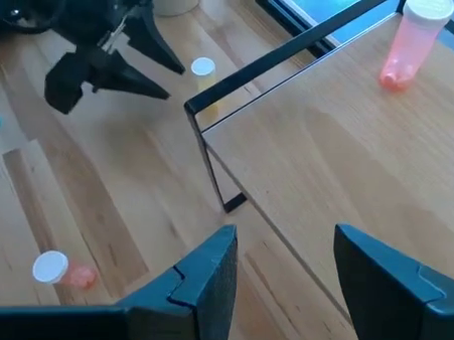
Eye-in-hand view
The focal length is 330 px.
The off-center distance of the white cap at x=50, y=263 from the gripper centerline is 0.190 metres to the left.
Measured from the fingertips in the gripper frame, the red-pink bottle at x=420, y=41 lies 0.087 metres to the right, 0.066 metres up and 0.120 metres forward.
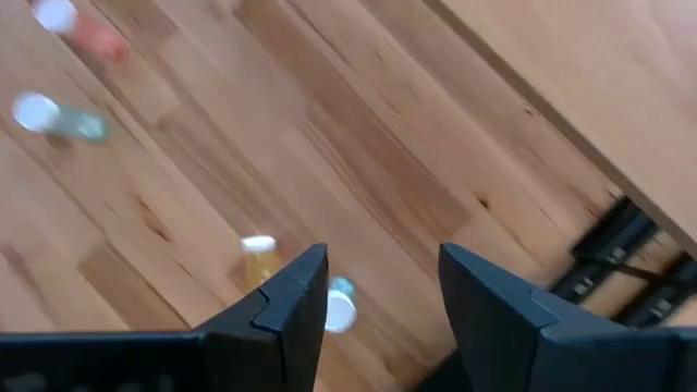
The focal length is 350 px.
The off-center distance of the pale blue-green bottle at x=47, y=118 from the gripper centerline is 0.244 metres to the left.
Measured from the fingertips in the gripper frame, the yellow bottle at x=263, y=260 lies 0.095 metres to the left, 0.111 metres down and 0.183 metres forward.
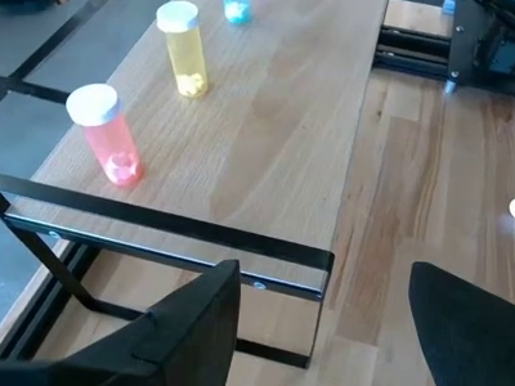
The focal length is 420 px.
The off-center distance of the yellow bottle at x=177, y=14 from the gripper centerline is 0.088 metres to the left.
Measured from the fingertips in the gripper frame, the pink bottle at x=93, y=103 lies 0.118 metres to the left, 0.033 metres up and 0.130 metres forward.
